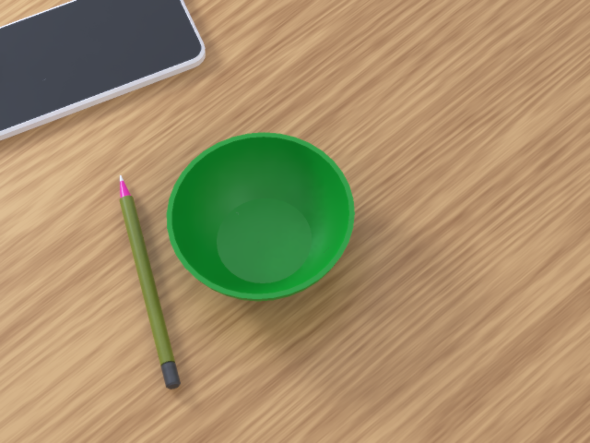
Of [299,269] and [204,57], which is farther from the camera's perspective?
[204,57]

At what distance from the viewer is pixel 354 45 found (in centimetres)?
97.3

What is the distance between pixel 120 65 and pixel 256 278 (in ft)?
0.549

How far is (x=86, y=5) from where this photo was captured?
98.7cm

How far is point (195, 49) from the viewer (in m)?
0.968

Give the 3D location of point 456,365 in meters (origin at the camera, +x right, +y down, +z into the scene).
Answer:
(0.089, 0.079, 0.872)

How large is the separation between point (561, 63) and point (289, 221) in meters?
0.197

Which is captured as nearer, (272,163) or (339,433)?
(339,433)

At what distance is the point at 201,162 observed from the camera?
0.900 m

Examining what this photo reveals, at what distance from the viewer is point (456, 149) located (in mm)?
935

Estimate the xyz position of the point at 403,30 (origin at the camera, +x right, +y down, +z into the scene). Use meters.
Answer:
(0.067, -0.118, 0.977)

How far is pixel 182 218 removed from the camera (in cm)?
89.5

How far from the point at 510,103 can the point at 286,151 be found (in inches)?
5.65

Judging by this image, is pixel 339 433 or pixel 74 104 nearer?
pixel 339 433

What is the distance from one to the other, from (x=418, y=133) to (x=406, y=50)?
6.0cm

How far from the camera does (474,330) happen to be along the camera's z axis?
2.890 feet

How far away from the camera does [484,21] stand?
97.7 centimetres
